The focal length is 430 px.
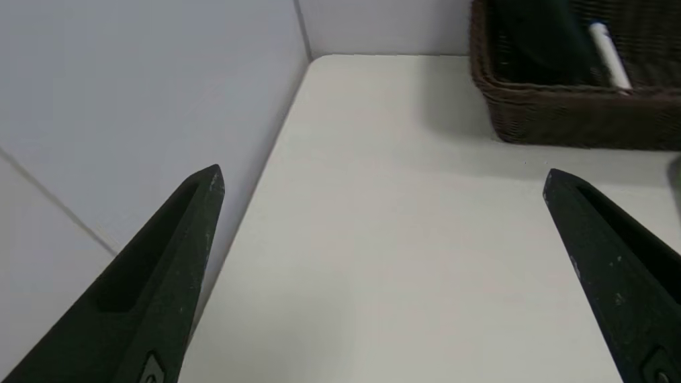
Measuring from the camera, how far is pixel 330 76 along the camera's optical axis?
594 millimetres

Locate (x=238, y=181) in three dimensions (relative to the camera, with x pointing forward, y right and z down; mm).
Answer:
(475, -110, -11)

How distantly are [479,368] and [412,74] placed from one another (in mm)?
374

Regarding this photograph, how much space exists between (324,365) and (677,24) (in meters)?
0.517

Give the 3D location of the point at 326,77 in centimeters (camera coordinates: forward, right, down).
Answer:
(59.3, -1.9, -15.6)

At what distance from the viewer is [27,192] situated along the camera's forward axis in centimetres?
24.7

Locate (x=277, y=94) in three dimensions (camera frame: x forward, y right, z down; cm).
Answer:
(54.4, -7.9, -12.2)

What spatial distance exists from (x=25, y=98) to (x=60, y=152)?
3.6cm

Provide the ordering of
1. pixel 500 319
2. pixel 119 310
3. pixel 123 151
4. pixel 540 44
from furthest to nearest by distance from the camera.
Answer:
pixel 540 44
pixel 500 319
pixel 123 151
pixel 119 310

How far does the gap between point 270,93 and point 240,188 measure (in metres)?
0.128

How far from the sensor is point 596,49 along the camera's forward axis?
18.02 inches

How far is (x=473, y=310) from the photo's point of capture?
0.357 metres

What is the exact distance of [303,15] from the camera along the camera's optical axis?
0.584 metres

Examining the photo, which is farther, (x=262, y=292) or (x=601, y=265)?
(x=262, y=292)

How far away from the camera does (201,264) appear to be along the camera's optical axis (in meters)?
0.101

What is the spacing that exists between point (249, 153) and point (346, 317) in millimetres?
222

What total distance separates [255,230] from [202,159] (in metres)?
0.093

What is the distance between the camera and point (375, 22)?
1.870ft

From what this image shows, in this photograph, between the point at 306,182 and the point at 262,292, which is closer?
the point at 262,292

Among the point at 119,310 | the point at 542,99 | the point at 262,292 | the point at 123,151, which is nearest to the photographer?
the point at 119,310

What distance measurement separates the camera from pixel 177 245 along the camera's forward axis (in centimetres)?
8.8

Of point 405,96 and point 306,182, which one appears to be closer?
point 306,182

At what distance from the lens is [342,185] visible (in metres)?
0.469
